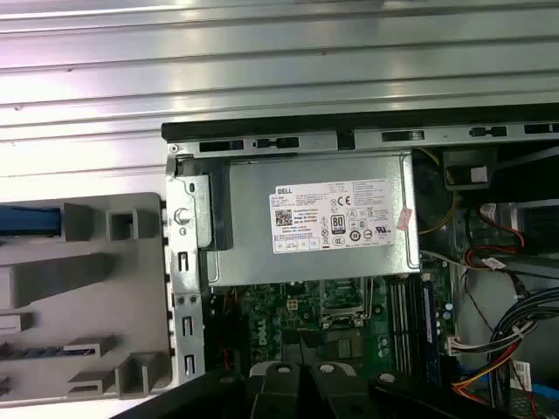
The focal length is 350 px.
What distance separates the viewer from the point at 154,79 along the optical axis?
1.239 feet

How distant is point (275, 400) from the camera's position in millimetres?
94

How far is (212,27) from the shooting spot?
38.1 cm

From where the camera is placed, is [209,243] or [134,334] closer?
[209,243]

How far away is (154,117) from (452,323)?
38.8 cm

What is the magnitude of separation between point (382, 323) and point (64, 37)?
46.3 centimetres

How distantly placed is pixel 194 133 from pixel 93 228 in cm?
22.4

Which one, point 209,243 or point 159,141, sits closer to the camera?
point 209,243

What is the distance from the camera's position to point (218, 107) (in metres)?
0.377

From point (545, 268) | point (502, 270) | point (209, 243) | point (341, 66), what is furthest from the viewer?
point (341, 66)

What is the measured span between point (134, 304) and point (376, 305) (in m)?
0.254

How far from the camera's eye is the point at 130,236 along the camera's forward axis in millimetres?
358

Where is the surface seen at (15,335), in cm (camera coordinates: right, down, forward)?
(-27.3, 12.6, 35.6)

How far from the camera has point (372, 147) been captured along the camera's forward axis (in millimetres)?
214

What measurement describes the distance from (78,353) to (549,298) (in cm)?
43.9

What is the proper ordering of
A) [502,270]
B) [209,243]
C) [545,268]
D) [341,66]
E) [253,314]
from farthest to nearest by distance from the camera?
1. [341,66]
2. [253,314]
3. [502,270]
4. [545,268]
5. [209,243]

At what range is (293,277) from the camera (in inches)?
8.61

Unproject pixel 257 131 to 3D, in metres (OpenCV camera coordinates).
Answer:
(-0.013, -0.050, 0.208)

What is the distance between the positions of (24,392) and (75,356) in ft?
0.274

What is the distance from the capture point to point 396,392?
10.3 cm

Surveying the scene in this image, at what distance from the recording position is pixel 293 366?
0.119 metres

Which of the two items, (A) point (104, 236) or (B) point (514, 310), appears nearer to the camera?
(B) point (514, 310)

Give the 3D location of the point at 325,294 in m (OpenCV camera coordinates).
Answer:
(0.049, 0.083, 0.358)
